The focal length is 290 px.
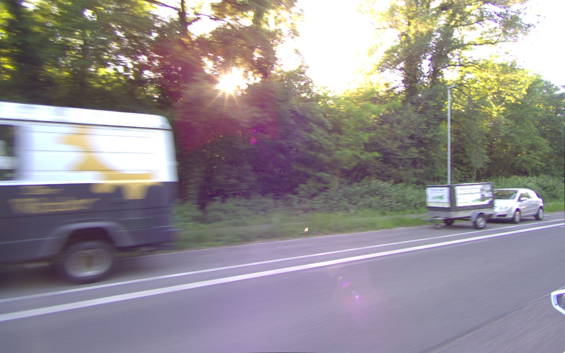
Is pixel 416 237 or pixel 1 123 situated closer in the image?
pixel 1 123

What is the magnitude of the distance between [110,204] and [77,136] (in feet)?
3.75

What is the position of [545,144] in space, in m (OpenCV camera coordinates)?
(32.12, -4.03, 35.66)

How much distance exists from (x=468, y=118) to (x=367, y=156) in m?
11.3

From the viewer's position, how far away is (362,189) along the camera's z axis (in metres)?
18.2

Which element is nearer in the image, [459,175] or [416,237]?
[416,237]

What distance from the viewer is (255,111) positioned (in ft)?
39.3

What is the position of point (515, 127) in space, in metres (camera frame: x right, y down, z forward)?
(27.01, -5.74, 33.97)

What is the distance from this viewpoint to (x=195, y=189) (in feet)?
46.1

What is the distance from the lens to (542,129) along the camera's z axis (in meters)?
38.8

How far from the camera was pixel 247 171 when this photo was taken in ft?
50.6

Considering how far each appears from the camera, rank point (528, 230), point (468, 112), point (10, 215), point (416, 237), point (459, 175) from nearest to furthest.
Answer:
1. point (10, 215)
2. point (416, 237)
3. point (528, 230)
4. point (468, 112)
5. point (459, 175)

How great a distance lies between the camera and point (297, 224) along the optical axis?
32.4 feet

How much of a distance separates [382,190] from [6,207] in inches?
674

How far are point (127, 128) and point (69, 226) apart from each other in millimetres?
1693

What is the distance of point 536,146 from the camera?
34817 millimetres

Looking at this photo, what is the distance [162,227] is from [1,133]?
356 centimetres

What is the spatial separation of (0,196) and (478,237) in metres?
10.5

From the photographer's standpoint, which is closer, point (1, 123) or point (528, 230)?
point (1, 123)

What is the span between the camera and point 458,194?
34.5 ft

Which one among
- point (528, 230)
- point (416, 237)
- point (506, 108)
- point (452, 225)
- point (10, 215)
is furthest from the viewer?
point (506, 108)

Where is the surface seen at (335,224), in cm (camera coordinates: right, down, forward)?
(180, 156, 1029)

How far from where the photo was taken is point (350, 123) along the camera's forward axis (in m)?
17.6
